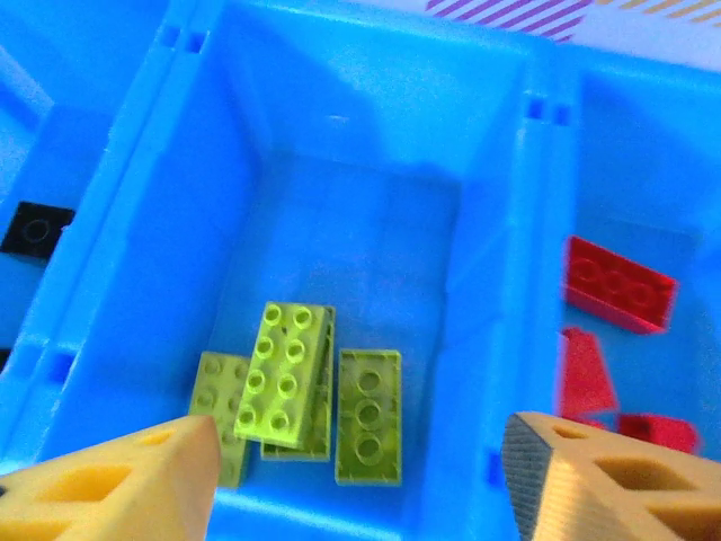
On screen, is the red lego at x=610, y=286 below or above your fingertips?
Above
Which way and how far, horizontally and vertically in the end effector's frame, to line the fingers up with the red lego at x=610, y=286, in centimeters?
Right by 13.9 centimeters and down by 4.2 centimeters
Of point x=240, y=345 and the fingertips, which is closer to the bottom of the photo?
The fingertips
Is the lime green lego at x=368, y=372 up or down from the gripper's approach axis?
Down
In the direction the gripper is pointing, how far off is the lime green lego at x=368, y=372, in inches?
Approx. 4.6 inches
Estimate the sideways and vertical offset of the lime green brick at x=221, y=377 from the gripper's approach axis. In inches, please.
Left by 2.8 inches and down by 3.1 inches
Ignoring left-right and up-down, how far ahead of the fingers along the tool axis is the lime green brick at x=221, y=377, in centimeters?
Approx. 11.4 centimeters
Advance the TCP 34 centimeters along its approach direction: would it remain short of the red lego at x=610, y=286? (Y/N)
N
